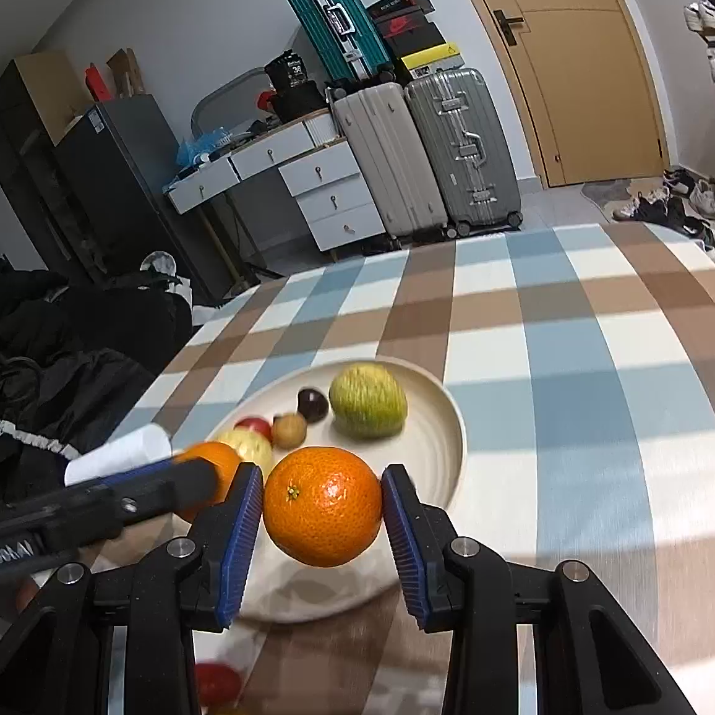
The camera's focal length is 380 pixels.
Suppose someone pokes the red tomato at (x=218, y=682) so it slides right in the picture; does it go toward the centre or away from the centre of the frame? toward the centre
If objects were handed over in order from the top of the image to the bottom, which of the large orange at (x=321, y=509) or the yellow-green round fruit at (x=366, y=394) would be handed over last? the large orange
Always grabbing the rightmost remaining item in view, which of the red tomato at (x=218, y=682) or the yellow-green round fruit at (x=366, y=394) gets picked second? the red tomato
